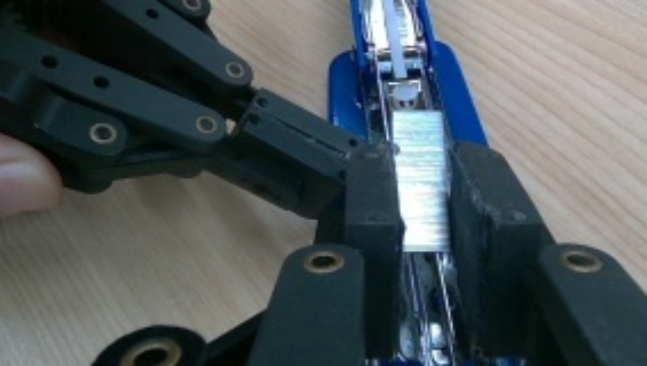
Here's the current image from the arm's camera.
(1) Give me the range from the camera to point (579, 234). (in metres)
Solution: approx. 0.148 m
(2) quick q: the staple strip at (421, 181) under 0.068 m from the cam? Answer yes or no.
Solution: no
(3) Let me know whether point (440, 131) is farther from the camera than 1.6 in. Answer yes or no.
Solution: yes
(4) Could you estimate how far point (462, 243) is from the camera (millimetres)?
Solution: approx. 84 mm
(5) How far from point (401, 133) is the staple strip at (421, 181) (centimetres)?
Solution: approx. 1.1 cm
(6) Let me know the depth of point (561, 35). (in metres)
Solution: approx. 0.191 m
